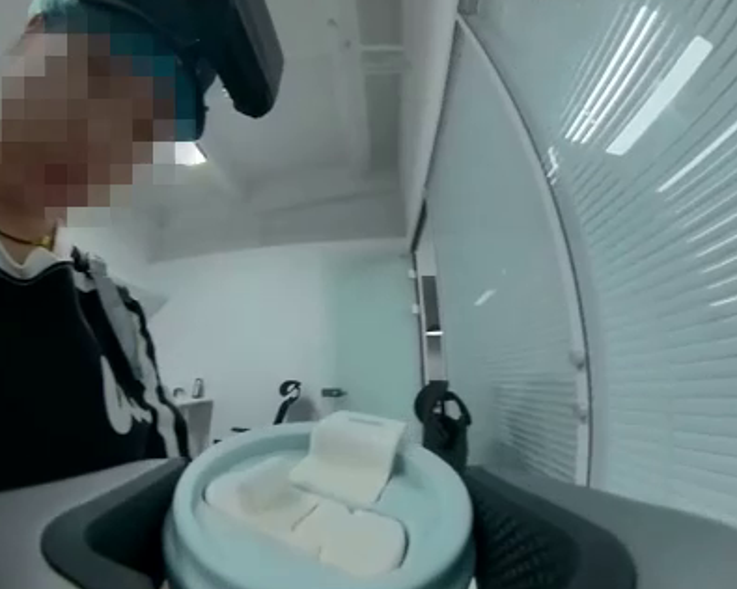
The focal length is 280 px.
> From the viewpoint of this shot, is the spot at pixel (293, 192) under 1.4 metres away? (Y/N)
N
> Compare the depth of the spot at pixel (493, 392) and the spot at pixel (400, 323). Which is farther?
The spot at pixel (400, 323)
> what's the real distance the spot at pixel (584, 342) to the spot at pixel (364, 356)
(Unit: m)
Approx. 2.08 metres
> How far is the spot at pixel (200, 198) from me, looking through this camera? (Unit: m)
Approx. 3.06 metres
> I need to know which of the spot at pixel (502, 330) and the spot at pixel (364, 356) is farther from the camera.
The spot at pixel (364, 356)
